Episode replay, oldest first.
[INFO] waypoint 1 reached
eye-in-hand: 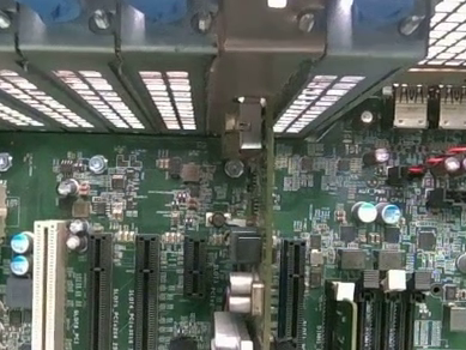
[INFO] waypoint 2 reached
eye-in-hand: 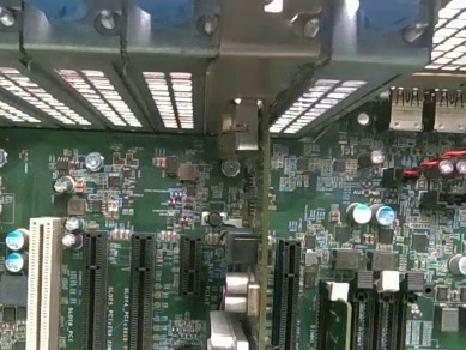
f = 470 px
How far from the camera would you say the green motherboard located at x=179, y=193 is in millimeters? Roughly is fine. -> 201 mm
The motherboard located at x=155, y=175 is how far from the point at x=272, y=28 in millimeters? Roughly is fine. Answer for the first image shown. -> 117 mm
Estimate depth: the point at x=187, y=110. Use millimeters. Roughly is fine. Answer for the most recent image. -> 156 mm
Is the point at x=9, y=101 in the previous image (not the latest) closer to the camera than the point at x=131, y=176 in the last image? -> Yes
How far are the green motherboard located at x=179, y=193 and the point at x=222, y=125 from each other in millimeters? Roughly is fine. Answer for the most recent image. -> 44 mm
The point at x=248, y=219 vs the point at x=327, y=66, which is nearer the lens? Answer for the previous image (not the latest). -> The point at x=327, y=66
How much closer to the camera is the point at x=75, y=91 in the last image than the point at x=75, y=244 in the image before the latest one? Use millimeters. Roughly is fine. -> 58 mm
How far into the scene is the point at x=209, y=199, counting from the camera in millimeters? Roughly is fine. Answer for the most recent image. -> 202 mm
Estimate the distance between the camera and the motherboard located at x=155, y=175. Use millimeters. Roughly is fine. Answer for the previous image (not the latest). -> 201 mm
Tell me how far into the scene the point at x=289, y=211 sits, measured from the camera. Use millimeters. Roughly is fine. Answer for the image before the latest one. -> 203 mm
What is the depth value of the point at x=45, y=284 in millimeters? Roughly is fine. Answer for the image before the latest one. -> 184 mm
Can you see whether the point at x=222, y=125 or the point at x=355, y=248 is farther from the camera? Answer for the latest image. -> The point at x=355, y=248
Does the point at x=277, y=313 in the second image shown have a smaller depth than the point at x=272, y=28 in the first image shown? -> No
